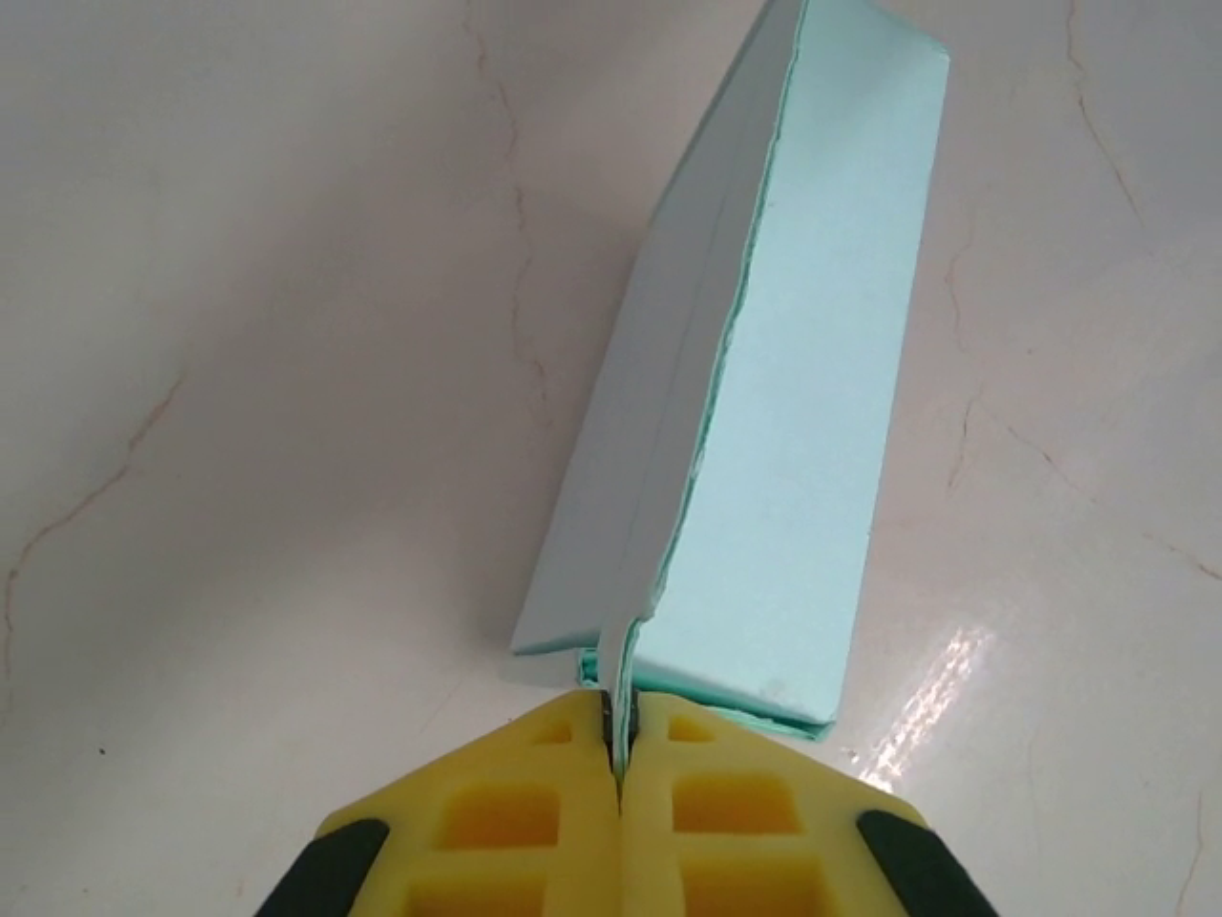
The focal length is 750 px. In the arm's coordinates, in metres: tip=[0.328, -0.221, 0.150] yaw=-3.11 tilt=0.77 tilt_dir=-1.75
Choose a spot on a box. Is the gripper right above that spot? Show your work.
Box: at (802, 381)
Going straight down, the gripper lands at: (536, 709)
Error right in the picture ≈ 0.034 m
Error up in the picture ≈ 0.055 m
Picture right, in the arm's axes = (cos(yaw), sin(yaw)) = (cos(-3.11), sin(-3.11)) = (-1.000, -0.032)
Picture up, in the arm's axes = (-sin(yaw), cos(yaw)) = (0.032, -1.000)
Move = error right × picture right + error up × picture up = 0.034 × (-1.000, -0.032) + 0.055 × (0.032, -1.000) = (-0.032, -0.056) m
New position = tip + move = (0.328, -0.221) + (-0.032, -0.056) = (0.296, -0.277) m
Distance to move = √((-0.032)² + (-0.056)²) = 0.064 m
Lined up (within 0.02 m)? 0.064 ≥ 0.02, so no
